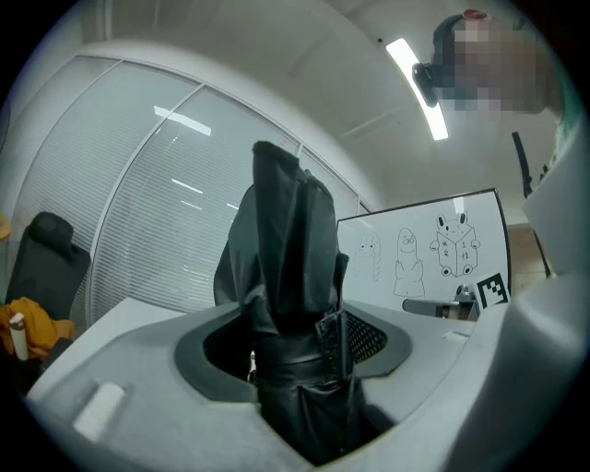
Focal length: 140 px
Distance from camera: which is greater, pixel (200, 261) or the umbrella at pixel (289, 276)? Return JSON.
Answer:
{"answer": "pixel (200, 261)"}
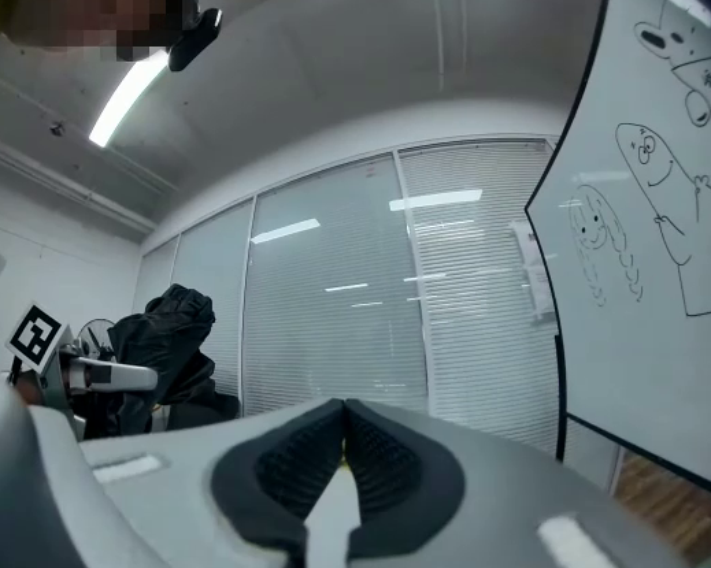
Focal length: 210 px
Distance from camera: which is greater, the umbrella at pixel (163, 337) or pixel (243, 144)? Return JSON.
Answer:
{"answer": "pixel (243, 144)"}
